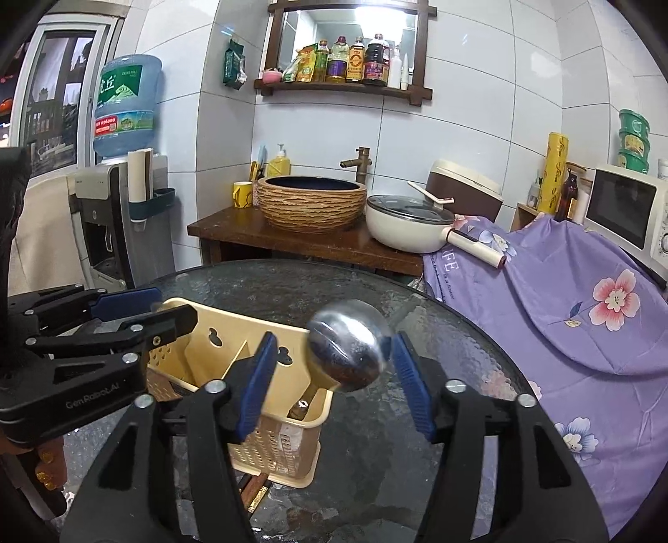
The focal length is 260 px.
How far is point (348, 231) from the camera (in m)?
0.86
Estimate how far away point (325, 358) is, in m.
0.11
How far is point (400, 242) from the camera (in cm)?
70.3
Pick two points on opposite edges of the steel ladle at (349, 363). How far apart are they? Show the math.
Actual size ≈ 3.6 cm
Edge pixels: (308, 355), (382, 371)
Apparent size = sqrt((382 - 308)^2 + (371 - 355)^2) = 76 px
